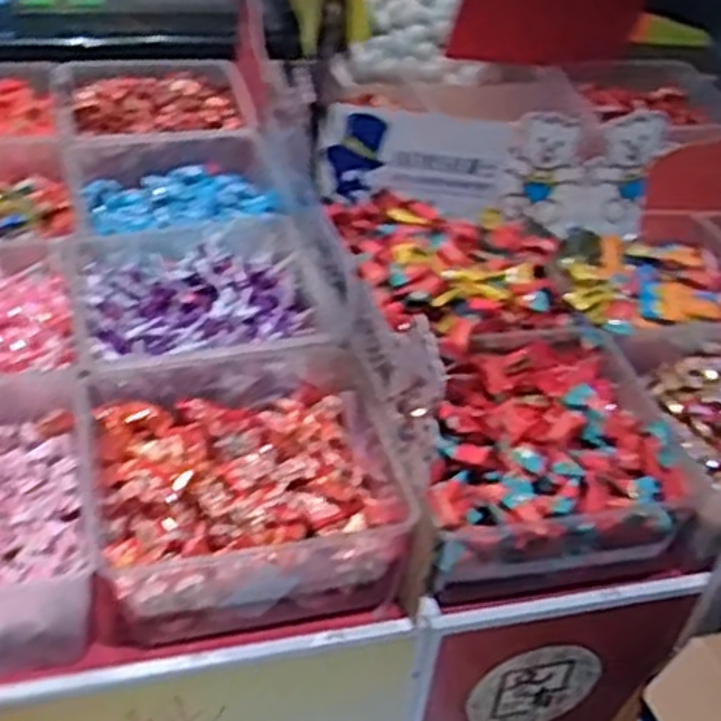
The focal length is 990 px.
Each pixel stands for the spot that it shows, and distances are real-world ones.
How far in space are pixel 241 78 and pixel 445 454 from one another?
96.2cm

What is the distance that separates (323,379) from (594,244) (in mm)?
455

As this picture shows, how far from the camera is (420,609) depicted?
1008 millimetres

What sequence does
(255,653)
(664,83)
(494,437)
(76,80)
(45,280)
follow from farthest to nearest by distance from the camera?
(664,83), (76,80), (45,280), (494,437), (255,653)

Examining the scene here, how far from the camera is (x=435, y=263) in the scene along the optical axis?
1.28 m

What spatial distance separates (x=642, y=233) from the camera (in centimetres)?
154.8

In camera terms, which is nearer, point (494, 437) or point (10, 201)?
point (494, 437)

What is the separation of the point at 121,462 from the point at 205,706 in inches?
11.04

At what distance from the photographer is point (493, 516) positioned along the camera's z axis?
97.6 centimetres

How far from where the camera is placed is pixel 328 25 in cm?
96.3

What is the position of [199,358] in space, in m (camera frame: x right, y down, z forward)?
(-0.186, -0.002, 1.147)

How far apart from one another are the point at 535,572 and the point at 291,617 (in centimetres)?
26.9

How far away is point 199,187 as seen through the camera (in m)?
1.55

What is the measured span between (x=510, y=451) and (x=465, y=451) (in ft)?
0.19

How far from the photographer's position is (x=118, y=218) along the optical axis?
60.41 inches

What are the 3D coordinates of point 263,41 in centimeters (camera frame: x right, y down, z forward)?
(-15.3, -50.2, 158.9)

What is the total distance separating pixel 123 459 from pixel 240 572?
0.25 metres

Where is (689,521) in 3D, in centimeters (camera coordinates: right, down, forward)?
(35.3, 17.3, 105.9)

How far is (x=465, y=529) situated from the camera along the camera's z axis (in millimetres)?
945

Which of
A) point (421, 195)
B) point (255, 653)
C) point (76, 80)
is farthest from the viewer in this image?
point (76, 80)

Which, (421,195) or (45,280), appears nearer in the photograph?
(45,280)

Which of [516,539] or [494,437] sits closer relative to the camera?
[516,539]

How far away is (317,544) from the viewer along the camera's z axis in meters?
0.95
